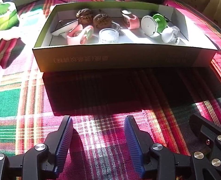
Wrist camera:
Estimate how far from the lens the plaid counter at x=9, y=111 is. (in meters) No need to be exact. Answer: roughly 0.12 meters
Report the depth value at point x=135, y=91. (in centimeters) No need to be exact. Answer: roughly 15 centimeters
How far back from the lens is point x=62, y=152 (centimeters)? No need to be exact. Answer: roughly 8 centimeters
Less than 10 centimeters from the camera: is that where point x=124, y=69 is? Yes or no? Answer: no
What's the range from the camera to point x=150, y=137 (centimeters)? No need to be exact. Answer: roughly 9 centimeters
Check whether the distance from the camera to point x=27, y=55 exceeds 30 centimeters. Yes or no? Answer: no
